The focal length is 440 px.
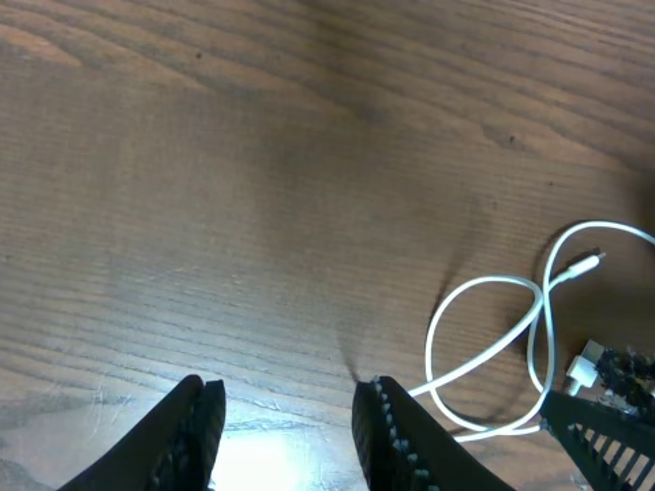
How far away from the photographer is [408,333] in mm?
266

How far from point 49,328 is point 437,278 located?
224mm

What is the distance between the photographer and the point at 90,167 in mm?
240

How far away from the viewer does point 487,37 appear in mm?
281

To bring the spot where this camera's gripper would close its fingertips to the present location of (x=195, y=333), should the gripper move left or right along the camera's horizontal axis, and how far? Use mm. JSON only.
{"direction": "left", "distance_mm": 66}

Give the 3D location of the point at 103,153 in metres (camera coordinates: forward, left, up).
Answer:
(0.241, 0.128, 0.052)

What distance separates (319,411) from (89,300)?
14.5 centimetres

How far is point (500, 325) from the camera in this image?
0.275 metres

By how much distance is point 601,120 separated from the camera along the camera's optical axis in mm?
290

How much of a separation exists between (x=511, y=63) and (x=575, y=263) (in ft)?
0.425

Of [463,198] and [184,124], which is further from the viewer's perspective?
[463,198]

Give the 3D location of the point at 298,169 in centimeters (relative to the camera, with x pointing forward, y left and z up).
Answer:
(25.9, 1.8, 4.4)

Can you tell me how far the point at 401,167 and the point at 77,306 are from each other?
8.01 inches

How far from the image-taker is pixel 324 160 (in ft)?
0.858

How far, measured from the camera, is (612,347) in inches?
11.26

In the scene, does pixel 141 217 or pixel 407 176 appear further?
pixel 407 176

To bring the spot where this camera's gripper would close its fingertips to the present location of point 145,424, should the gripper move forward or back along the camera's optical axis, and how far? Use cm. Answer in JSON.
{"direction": "back", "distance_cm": 2.6}

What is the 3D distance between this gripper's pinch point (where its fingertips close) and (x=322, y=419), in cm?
17.4

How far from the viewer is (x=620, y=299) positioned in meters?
0.288

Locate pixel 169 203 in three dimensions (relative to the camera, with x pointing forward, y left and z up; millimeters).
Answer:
(246, 90, 24)

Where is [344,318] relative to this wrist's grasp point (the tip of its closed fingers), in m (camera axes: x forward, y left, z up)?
(0.165, -0.018, -0.009)

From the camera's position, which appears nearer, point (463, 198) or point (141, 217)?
point (141, 217)

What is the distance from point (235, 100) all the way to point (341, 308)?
0.136 metres

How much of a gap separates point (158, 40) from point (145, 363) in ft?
0.611

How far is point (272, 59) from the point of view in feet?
0.849
